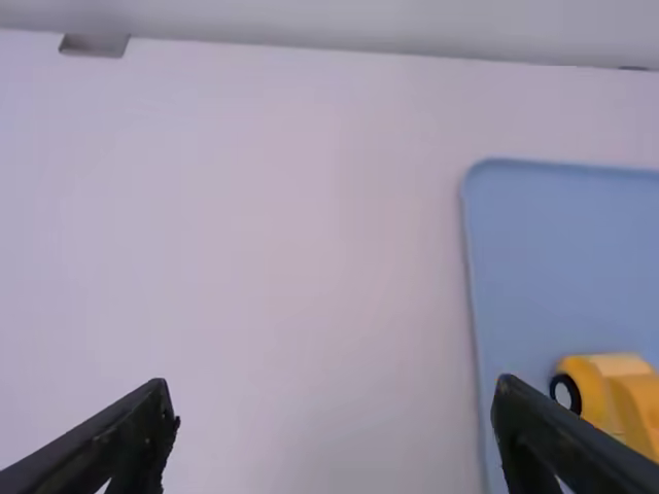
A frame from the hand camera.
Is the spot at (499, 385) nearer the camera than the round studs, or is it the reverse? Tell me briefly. I can't see the round studs here.
Point to a black wheel. (565, 391)
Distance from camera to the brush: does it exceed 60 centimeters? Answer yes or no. This image doesn't seem to have a brush in it.
